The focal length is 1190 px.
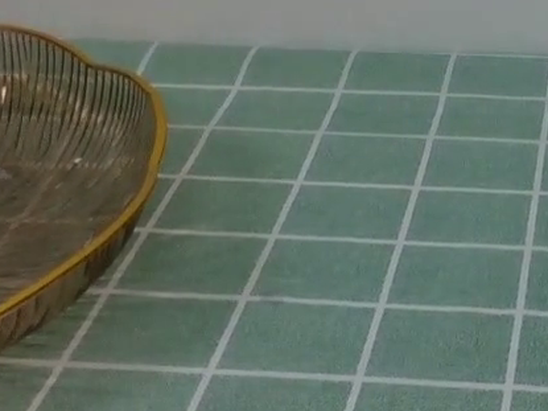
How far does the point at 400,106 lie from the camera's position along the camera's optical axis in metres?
0.48

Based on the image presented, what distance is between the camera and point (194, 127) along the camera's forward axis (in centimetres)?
47.9

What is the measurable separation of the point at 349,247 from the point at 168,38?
22.0 cm

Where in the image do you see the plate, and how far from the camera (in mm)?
[98,245], 384 mm

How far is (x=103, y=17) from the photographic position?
600 mm

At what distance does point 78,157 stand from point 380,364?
156mm

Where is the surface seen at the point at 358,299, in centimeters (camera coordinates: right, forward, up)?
(2.6, 38.4, -3.0)

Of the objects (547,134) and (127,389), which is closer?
(127,389)

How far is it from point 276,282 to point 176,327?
1.41 inches

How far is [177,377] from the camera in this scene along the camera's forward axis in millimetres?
363

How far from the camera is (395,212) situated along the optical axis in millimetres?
420

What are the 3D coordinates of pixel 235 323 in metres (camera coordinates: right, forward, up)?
(-0.012, 0.380, -0.036)

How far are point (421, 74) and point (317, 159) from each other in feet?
0.24

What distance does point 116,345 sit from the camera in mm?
377

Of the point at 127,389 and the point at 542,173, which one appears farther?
the point at 542,173

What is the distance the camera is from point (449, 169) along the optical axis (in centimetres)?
43.9

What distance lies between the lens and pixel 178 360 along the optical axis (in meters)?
0.37
